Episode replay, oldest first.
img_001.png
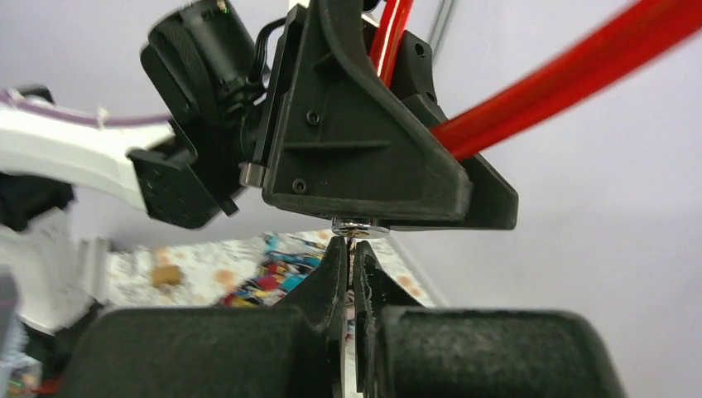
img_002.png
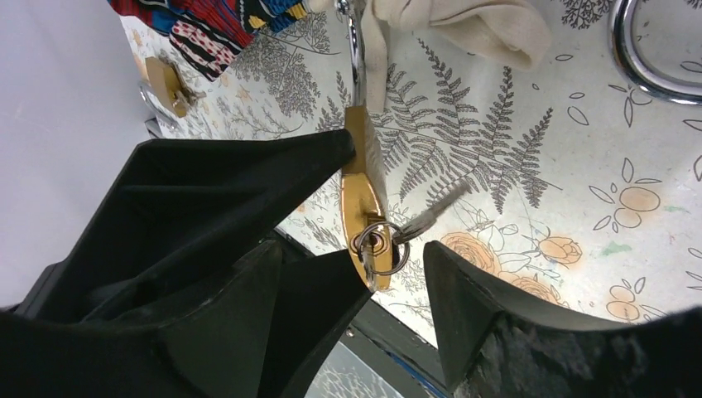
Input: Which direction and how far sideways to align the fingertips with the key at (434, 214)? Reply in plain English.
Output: Just about 4.9 cm right.
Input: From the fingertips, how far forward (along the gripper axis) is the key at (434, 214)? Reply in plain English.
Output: Close to 5.0 cm.
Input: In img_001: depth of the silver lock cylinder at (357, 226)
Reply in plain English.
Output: I'd say 13.5 cm.
